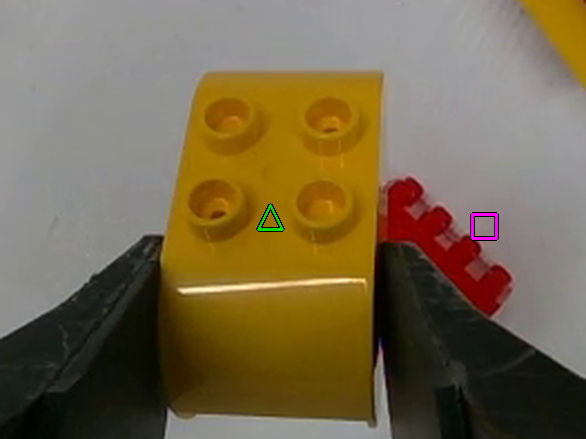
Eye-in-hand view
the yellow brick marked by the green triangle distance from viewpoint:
5.2 in
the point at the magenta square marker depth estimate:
13.5 in
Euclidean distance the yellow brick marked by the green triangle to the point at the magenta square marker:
8.8 in
